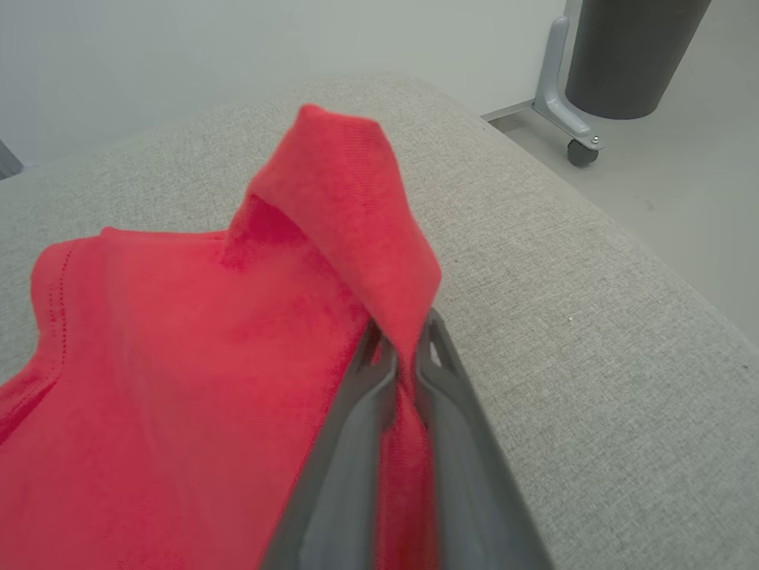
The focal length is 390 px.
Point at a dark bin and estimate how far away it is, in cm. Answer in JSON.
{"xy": [635, 32], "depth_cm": 79.4}
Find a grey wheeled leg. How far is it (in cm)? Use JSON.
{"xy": [551, 108], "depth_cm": 87.8}
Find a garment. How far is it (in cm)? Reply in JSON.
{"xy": [118, 465], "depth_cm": 14.1}
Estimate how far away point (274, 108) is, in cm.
34.5
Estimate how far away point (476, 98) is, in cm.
80.6
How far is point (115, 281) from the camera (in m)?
0.18
